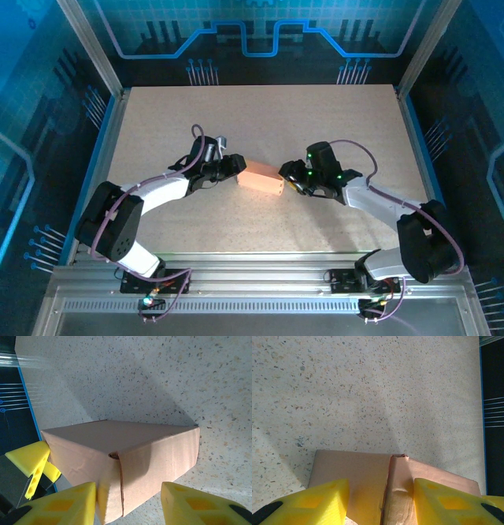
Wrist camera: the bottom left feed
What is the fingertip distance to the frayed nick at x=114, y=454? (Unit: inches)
Approx. 1.0 in
